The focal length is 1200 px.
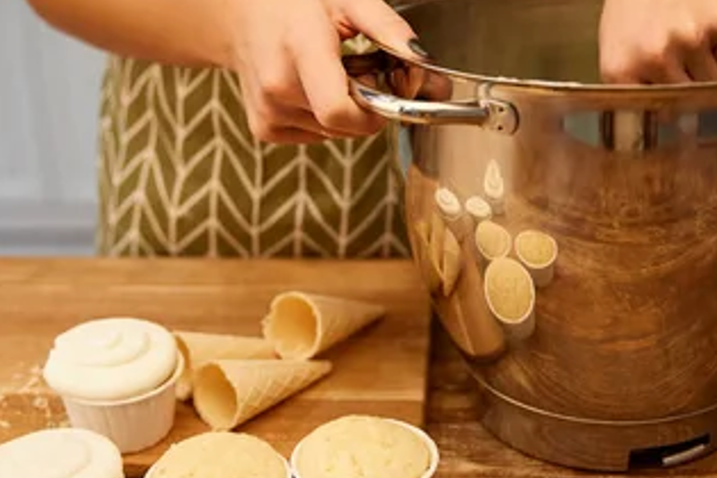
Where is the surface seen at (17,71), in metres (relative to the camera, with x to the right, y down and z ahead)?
(-0.80, -0.39, 2.81)

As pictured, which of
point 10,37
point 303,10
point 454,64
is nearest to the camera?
point 303,10

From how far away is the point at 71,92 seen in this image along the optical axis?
111 inches

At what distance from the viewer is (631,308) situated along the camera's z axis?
2.46 feet

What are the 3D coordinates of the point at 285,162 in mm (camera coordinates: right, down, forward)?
(-71, -74, 1161)

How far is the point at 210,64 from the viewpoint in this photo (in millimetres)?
966

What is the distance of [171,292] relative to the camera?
1.10 metres

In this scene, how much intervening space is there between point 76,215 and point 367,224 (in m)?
1.93

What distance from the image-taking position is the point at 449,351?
1014 millimetres

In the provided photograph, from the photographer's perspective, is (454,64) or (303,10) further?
(454,64)

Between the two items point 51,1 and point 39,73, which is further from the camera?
point 39,73

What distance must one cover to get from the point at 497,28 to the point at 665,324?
1.05 ft

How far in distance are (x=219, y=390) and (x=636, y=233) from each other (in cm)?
37

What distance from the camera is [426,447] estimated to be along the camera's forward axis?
82 cm

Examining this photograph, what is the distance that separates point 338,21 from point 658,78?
0.21 meters

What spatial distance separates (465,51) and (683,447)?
35 cm

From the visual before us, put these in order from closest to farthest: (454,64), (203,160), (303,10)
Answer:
1. (303,10)
2. (454,64)
3. (203,160)

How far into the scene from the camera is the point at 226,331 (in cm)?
104

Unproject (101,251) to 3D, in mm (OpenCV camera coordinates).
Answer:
(-279, 13, 1305)

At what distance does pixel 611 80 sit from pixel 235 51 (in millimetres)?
282

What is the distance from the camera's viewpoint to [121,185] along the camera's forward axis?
1229mm

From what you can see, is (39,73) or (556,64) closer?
(556,64)

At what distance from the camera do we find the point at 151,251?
122cm
